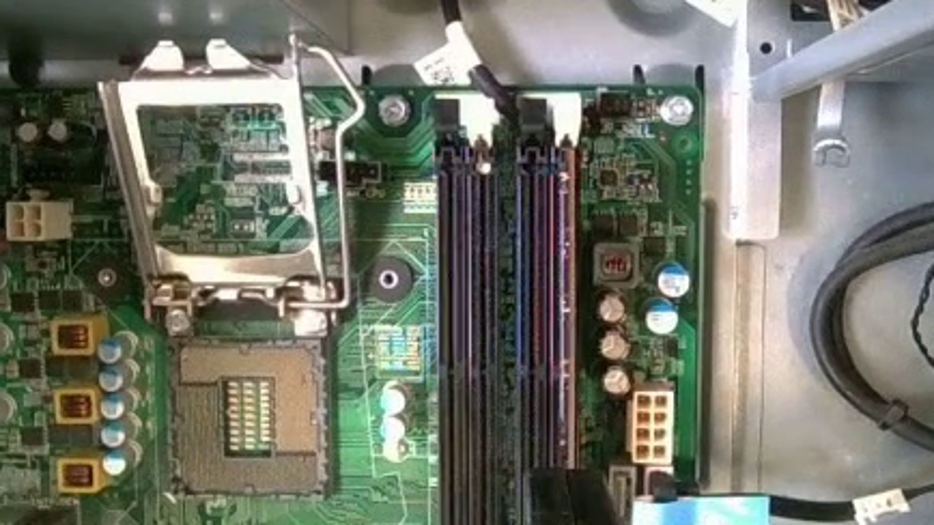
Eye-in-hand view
Tell me the width of the processor socket in the real world. Tell me briefly.
Around 4.0 centimetres, I'd say.
Estimate depth: the processor socket. Answer in a sentence.
The processor socket sits about 22.5 centimetres away.
